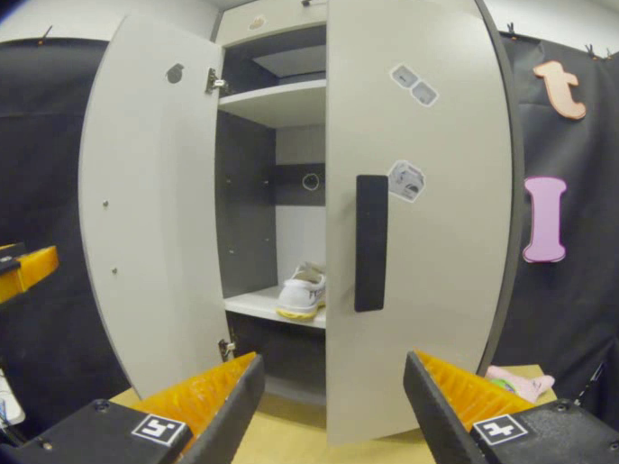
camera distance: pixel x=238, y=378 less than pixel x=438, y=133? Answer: yes
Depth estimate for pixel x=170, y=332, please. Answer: approximately 15.6 inches
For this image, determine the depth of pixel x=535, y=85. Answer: approximately 25.0 inches
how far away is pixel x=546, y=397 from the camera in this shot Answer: approximately 18.5 inches
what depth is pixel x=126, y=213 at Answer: approximately 12.9 inches
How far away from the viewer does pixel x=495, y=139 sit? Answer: approximately 12.0 inches
